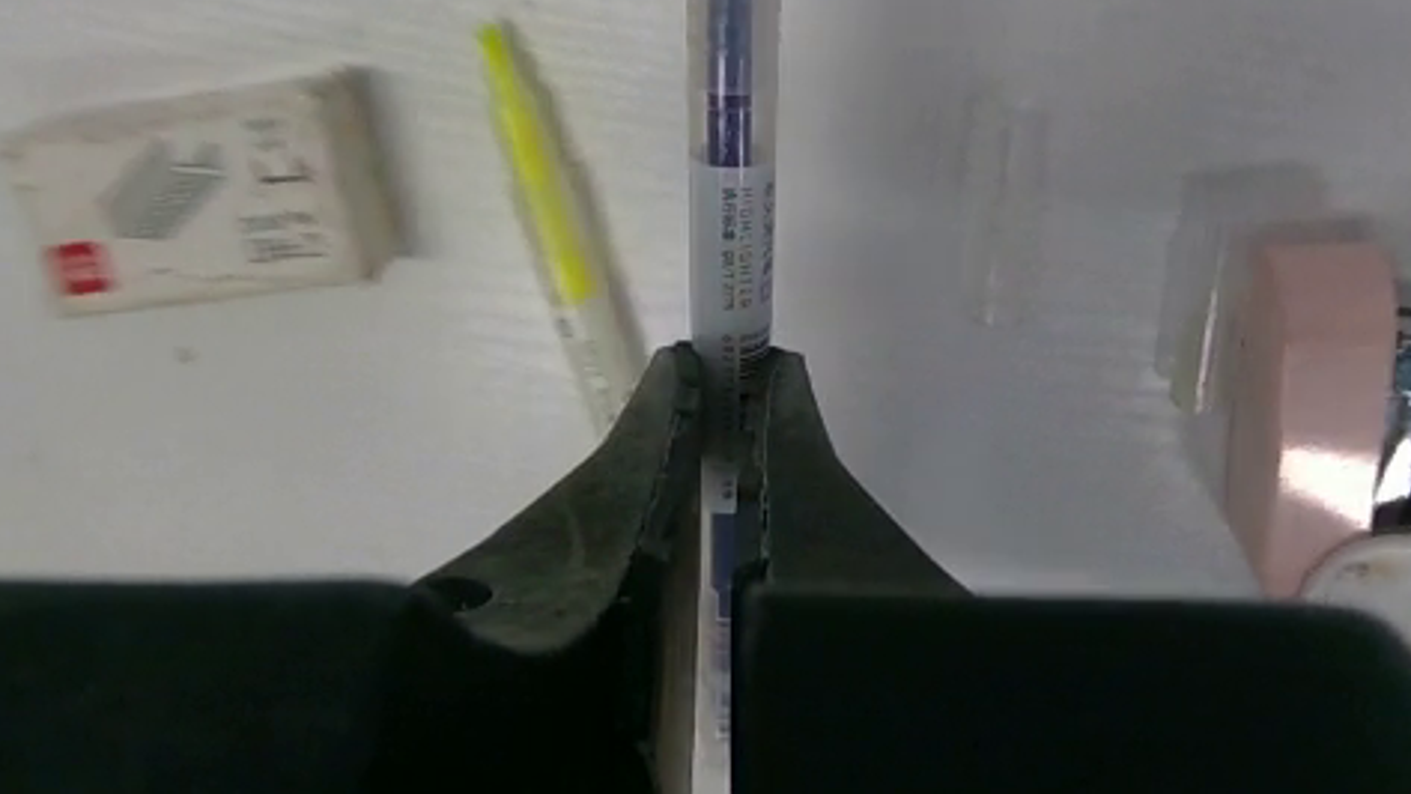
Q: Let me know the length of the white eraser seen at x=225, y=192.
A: 2.1 in end to end.
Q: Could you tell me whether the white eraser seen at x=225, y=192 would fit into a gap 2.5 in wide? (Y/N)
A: Y.
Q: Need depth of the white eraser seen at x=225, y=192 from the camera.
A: Approximately 7.0 in.
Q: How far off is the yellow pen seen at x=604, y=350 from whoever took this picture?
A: 7.7 in from the camera.
